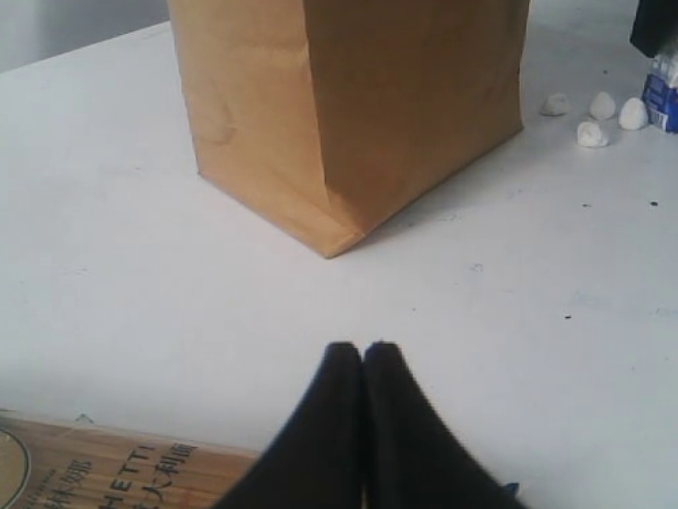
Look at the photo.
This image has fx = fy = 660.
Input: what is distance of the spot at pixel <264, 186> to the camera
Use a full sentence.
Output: The camera is separated from the spot at pixel <264, 186> by 417 mm.
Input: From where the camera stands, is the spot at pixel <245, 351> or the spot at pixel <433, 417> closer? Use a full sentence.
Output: Of the two, the spot at pixel <245, 351> and the spot at pixel <433, 417>, the one nearest the camera is the spot at pixel <433, 417>.
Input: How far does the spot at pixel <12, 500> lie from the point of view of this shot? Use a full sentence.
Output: Measured from the camera, the spot at pixel <12, 500> is 257 mm away.
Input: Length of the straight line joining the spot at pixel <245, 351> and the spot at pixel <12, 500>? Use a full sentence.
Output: The spot at pixel <245, 351> and the spot at pixel <12, 500> sit about 125 mm from each other.
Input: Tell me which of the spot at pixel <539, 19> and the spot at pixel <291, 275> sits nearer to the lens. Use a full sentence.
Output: In the comparison between the spot at pixel <539, 19> and the spot at pixel <291, 275>, the closer to the camera is the spot at pixel <291, 275>.
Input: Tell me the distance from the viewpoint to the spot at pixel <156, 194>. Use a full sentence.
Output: The spot at pixel <156, 194> appears at a camera distance of 476 mm.
